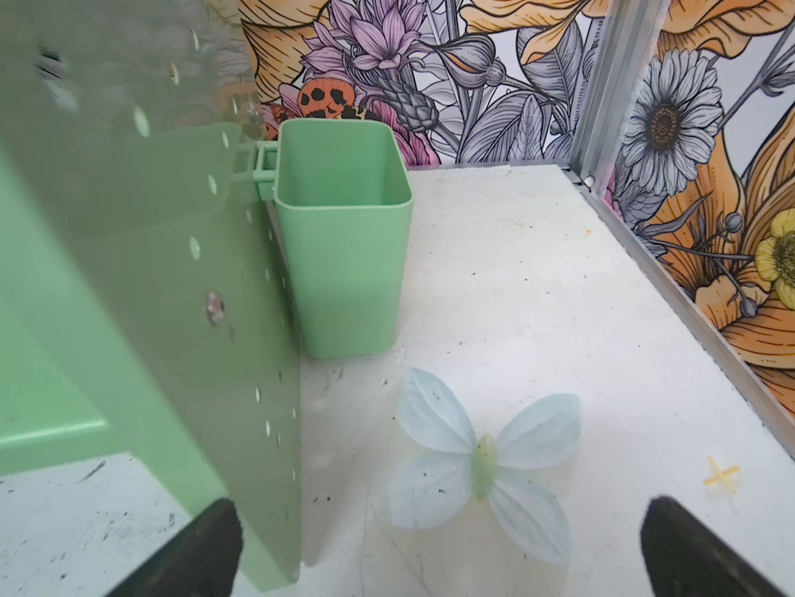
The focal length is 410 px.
**Question:** If I'm looking through this camera, how far away is the small green cup, in metres?
**Answer:** I'd say 0.183 metres.

**Question:** Determine whether the small green cup is narrower than 0.13 metres. (yes/no)
**Answer:** Yes

